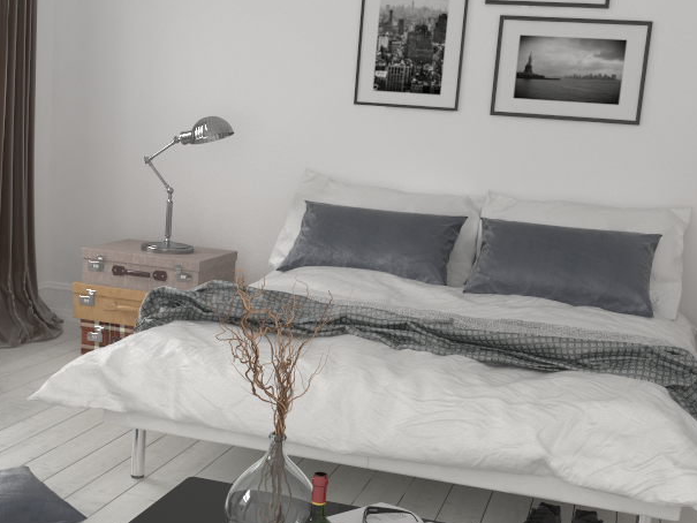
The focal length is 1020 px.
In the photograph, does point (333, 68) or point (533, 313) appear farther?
point (333, 68)

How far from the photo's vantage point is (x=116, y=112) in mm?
5763

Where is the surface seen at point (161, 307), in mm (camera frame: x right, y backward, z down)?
(-685, -3719, 167)

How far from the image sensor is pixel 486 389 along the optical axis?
3.11m

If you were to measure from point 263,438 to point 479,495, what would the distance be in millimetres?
892

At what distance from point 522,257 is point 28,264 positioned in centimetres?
276

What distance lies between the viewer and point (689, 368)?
3284 millimetres

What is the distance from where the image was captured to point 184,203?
225 inches

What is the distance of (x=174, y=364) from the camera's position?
10.9 feet

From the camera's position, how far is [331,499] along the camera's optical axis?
11.4ft

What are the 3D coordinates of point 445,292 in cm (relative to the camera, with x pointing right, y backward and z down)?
(43, -454, 14)

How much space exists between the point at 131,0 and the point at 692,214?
3171 mm

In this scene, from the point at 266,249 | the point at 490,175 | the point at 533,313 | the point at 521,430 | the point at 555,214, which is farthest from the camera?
the point at 266,249

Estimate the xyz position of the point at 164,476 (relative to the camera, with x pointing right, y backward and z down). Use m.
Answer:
(-0.65, -3.54, 0.76)

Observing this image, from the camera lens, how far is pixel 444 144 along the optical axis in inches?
209

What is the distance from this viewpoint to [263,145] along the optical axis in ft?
18.2

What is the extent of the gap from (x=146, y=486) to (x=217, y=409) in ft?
1.52

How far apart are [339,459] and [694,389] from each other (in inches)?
44.8

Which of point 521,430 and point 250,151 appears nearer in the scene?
point 521,430

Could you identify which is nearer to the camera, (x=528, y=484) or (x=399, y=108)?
(x=528, y=484)

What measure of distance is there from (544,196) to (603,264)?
2.46 ft

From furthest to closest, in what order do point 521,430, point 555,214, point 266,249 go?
point 266,249, point 555,214, point 521,430

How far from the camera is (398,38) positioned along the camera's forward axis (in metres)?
5.30
